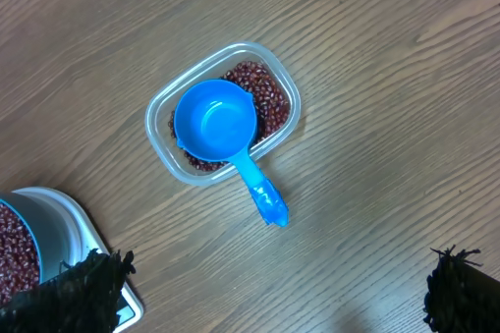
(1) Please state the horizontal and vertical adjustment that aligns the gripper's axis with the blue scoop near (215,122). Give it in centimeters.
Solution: left: 7.7 centimeters, then down: 4.9 centimeters
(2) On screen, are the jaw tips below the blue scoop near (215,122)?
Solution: yes
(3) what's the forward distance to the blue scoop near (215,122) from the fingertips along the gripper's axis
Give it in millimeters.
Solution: 283 millimeters
